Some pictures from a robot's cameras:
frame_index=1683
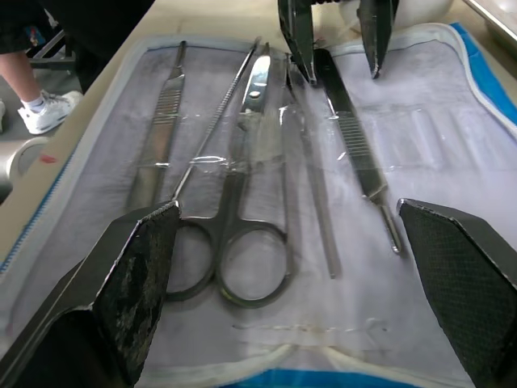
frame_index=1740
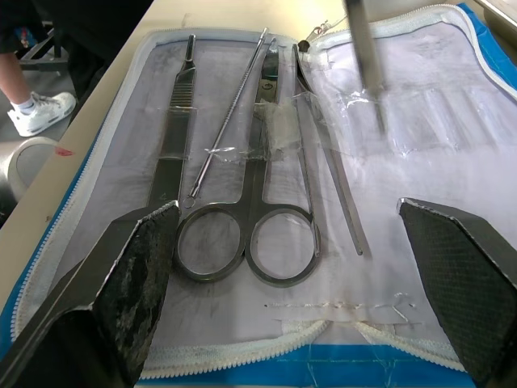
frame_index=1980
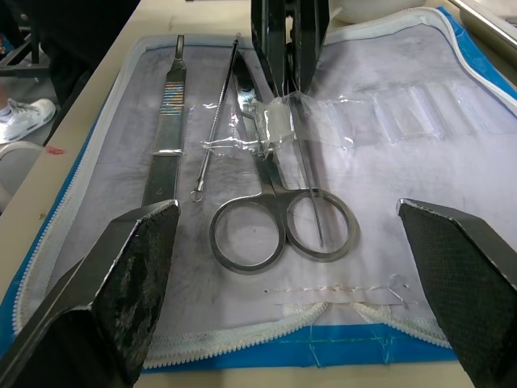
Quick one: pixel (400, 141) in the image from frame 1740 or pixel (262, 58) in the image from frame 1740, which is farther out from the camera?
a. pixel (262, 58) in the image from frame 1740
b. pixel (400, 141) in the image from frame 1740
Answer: a.
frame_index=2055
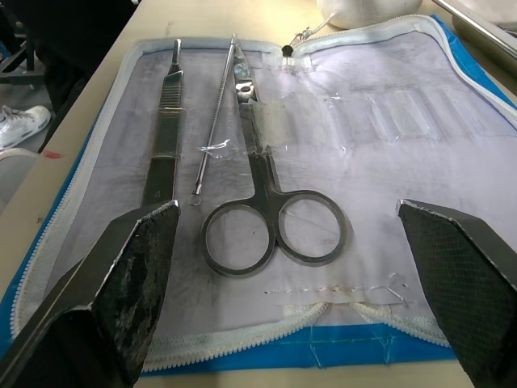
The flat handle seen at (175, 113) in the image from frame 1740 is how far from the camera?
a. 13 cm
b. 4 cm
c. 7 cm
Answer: a.
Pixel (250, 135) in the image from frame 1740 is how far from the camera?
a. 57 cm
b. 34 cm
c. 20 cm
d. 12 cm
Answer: d.
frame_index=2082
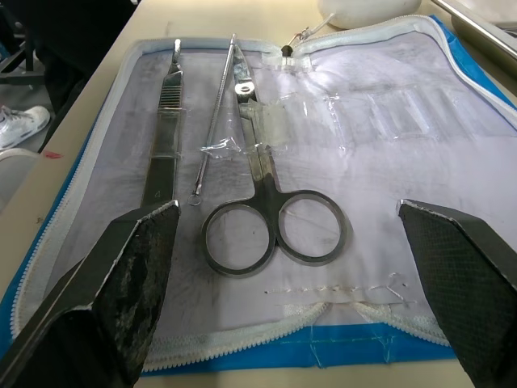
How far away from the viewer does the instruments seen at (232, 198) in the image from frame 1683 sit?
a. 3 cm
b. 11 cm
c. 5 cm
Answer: b.
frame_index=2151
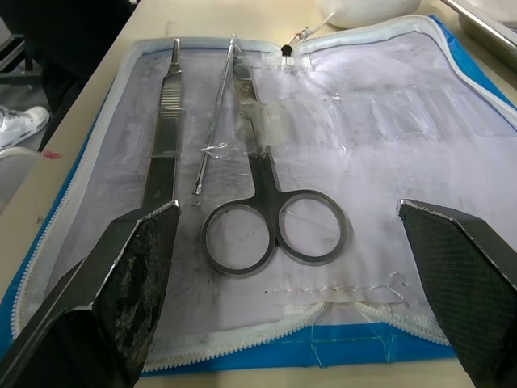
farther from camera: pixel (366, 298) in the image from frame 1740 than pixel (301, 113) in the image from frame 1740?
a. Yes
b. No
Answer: b.
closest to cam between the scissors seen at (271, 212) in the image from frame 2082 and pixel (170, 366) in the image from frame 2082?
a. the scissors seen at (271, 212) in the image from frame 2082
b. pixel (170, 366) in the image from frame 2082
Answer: b.
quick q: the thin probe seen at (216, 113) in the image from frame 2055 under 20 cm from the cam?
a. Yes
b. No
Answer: a.
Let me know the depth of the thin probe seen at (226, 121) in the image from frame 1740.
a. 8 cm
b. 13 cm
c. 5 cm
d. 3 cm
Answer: b.
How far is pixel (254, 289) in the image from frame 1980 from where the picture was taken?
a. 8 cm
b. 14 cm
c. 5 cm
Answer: a.
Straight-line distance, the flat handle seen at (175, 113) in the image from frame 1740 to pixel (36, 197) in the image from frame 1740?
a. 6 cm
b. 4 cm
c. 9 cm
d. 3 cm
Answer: a.
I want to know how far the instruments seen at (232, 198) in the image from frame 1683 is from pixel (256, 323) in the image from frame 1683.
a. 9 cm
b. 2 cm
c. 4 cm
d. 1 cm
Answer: c.
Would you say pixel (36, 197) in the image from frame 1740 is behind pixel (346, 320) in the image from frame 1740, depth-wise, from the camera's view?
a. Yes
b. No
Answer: a.
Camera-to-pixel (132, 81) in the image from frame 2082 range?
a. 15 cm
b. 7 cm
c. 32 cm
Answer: a.
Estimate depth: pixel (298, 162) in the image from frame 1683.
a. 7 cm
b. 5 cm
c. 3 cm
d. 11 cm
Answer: d.
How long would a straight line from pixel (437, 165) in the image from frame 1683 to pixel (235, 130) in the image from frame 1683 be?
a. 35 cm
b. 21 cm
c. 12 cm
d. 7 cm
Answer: d.
